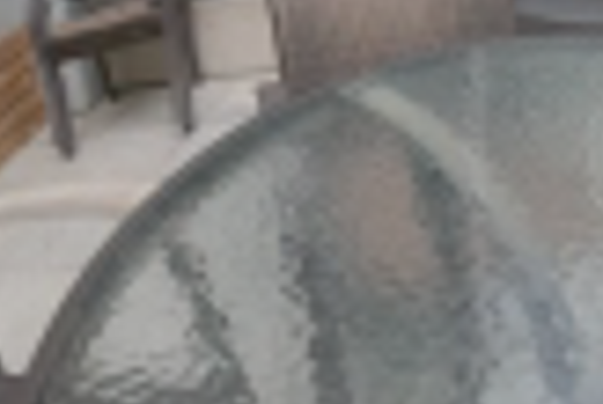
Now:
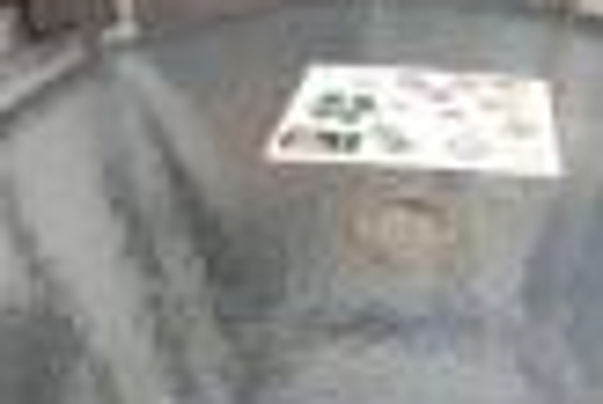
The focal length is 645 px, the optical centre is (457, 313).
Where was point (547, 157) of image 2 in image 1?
out of view
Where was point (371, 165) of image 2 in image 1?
out of view
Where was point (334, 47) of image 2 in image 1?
out of view
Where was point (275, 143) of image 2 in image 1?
out of view
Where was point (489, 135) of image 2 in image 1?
out of view
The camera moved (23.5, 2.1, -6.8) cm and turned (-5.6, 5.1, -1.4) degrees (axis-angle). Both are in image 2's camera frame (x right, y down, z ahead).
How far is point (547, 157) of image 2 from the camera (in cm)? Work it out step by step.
In image 1: out of view, so can't triangulate
Depth ≈ 46.2 cm
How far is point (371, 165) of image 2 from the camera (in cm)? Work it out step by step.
In image 1: out of view, so can't triangulate
Depth ≈ 44.2 cm
